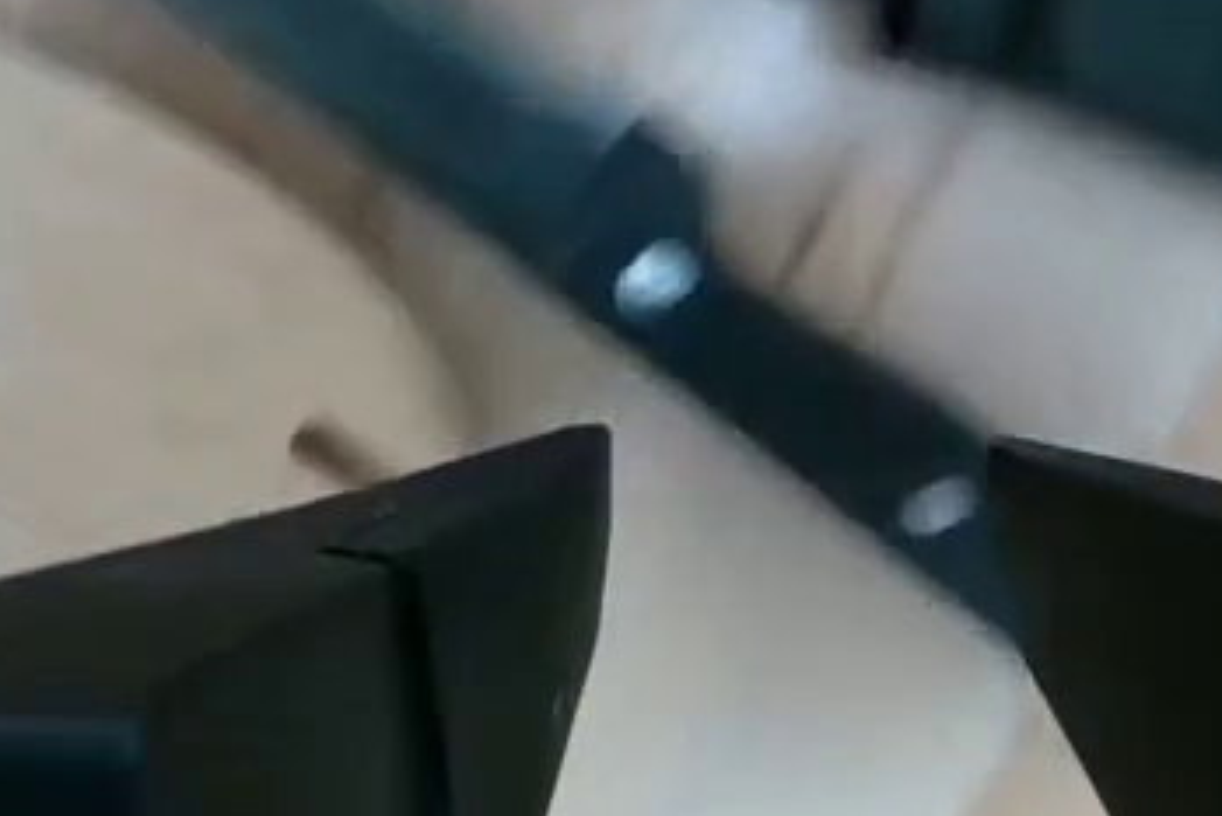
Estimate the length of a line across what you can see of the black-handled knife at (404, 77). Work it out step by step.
True span ≈ 1.5 cm
Edges: (358, 138), (452, 15)
Apparent span = √((452 - 358)² + (138 - 15)²) = 155 px
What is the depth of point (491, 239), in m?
0.112
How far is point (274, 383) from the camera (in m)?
0.112
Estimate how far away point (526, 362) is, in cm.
11.8
